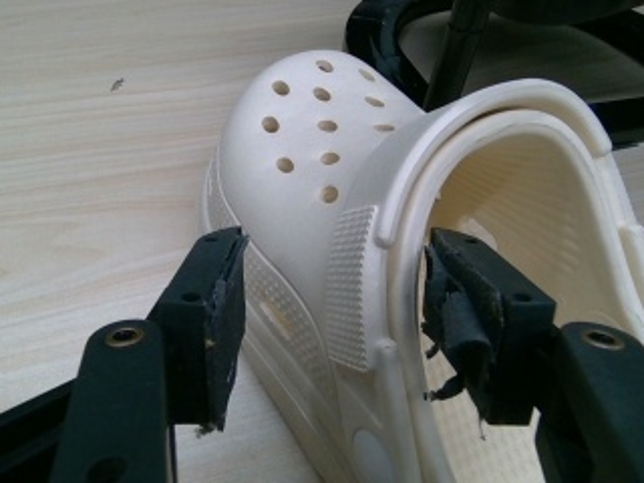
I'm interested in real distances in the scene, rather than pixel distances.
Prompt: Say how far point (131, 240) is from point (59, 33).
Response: Estimated: 8.9 in.

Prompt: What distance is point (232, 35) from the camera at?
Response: Roughly 13.2 in from the viewpoint.

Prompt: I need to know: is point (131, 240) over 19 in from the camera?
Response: nope

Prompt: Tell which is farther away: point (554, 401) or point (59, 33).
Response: That would be point (59, 33).

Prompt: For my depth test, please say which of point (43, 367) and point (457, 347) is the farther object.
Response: That's point (43, 367).

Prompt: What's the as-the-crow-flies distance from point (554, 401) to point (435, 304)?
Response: The distance is about 1.2 in.

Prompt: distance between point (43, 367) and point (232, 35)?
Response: I'd say 10.8 in.

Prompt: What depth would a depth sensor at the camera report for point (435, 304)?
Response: About 3.8 in.

